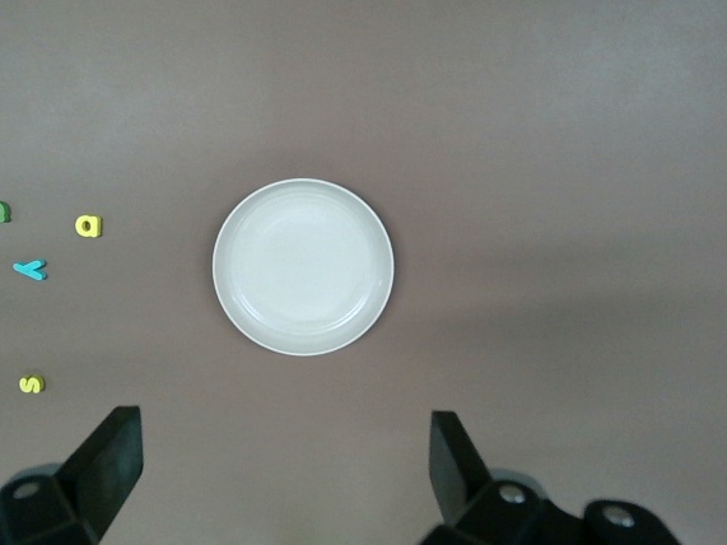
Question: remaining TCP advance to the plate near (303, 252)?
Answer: approx. 15.6 inches

